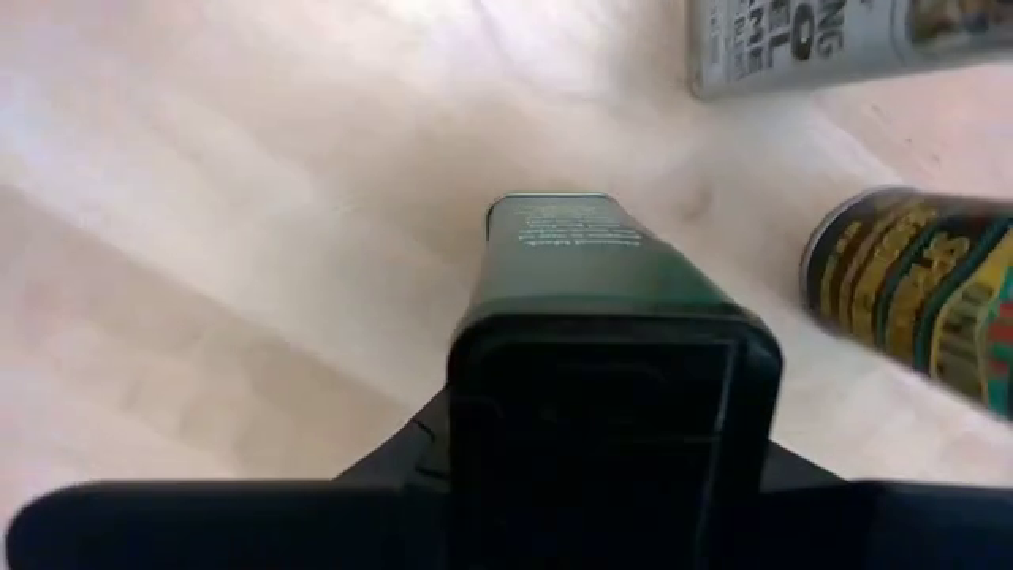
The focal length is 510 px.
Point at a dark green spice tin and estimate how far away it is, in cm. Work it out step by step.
Location: (613, 374)
Endpoints: (448, 381), (777, 381)
Apparent size = 777 - 448 = 329 px
Real size ~ 3.6 cm
Distance from the camera = focal length * real size / apparent size = 510 * 3.6 / 329 = 5.6 cm
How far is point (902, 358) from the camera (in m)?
0.124
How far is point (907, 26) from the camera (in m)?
0.072
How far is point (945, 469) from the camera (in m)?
0.178
